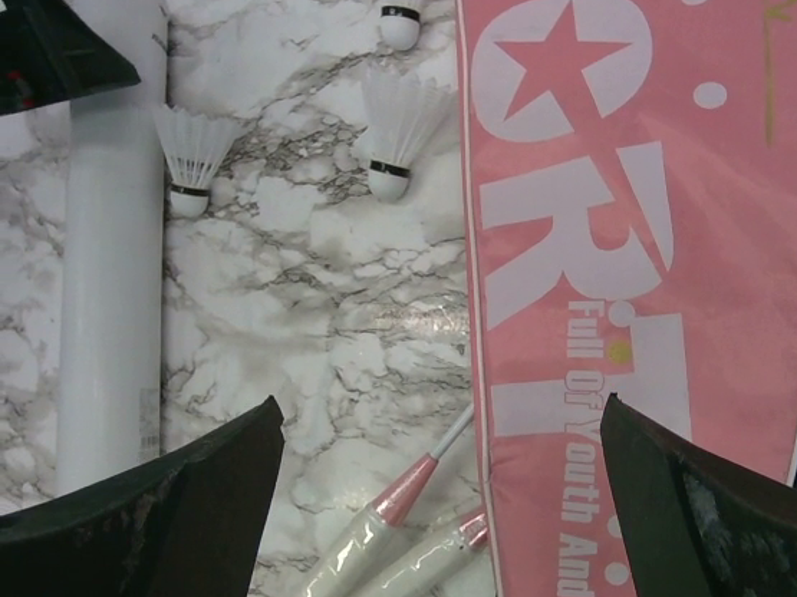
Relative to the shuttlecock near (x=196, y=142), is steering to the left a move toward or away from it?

toward

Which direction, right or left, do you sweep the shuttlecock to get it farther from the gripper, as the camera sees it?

left

